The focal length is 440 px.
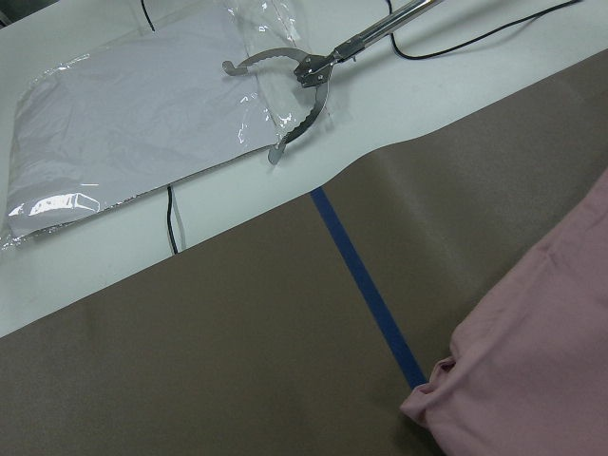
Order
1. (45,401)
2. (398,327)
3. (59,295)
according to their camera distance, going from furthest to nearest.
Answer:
(59,295), (45,401), (398,327)

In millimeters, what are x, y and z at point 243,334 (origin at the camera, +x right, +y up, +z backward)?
(-40, -69, -292)

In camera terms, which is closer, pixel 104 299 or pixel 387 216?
pixel 387 216

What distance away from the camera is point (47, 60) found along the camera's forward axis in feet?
2.273

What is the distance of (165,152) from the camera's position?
0.532 m

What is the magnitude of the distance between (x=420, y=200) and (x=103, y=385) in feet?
0.822

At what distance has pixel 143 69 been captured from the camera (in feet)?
2.018

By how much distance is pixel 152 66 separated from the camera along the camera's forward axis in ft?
2.015

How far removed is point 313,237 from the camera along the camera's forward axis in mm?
315

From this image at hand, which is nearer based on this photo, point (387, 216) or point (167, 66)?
point (387, 216)

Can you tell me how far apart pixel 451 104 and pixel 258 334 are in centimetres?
33.6

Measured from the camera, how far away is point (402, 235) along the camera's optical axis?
0.981 ft

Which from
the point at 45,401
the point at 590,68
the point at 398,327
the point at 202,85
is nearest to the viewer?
the point at 398,327

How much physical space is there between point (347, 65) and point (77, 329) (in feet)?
1.354

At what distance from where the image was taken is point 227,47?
1.973 feet

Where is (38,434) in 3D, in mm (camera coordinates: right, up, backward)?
(-176, -135, -291)

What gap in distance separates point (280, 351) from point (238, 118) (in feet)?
1.111

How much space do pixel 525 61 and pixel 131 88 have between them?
49.2 cm

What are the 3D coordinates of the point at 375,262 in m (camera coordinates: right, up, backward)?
(0.047, -0.021, -0.294)

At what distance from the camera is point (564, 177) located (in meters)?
0.293

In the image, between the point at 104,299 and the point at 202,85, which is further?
the point at 202,85

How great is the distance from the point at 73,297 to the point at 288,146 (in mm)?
281

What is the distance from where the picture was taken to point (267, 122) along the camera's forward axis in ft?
1.712
